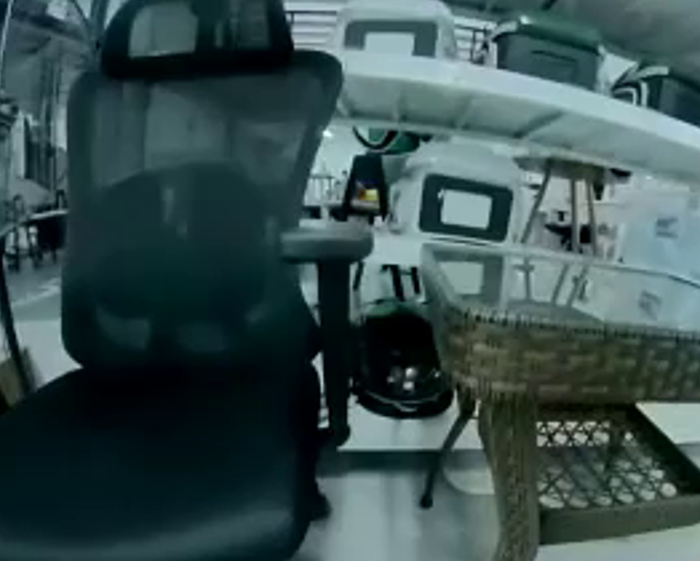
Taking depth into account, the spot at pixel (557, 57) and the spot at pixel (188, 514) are one hundred twelve centimetres apart.
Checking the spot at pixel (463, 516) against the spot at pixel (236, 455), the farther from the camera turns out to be the spot at pixel (463, 516).
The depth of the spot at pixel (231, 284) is seventy-two centimetres.
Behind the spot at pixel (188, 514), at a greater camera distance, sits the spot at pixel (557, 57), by fifty-four centimetres.
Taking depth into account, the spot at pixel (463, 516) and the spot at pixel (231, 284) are seventy-five centimetres apart.
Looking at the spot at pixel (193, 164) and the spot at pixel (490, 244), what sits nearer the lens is the spot at pixel (193, 164).
